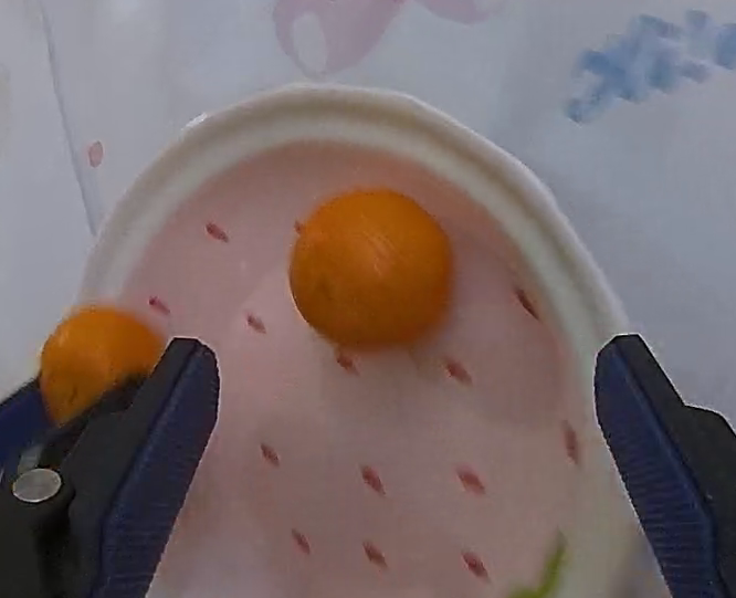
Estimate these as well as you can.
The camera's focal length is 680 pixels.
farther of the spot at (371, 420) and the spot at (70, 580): The spot at (371, 420).
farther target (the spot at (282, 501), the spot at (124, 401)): The spot at (282, 501).
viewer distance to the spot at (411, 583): 19.4 centimeters.
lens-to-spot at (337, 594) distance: 20.7 centimeters.
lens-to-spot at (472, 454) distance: 18.6 centimeters.
